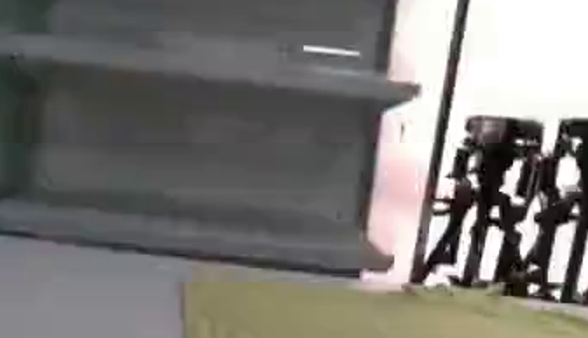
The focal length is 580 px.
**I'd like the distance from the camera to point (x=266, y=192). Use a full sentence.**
The estimated depth of point (x=266, y=192) from the camera is 155 cm.

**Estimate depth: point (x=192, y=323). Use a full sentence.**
By my estimate, point (x=192, y=323) is 53 cm from the camera.

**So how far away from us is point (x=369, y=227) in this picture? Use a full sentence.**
The z-distance from the camera to point (x=369, y=227) is 160 cm.

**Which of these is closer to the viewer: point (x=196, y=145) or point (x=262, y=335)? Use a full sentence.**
Of the two, point (x=196, y=145) and point (x=262, y=335), the one nearest the camera is point (x=262, y=335).

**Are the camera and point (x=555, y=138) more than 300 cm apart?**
No

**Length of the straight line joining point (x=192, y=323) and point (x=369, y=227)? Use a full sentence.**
The actual distance between point (x=192, y=323) and point (x=369, y=227) is close to 111 cm.

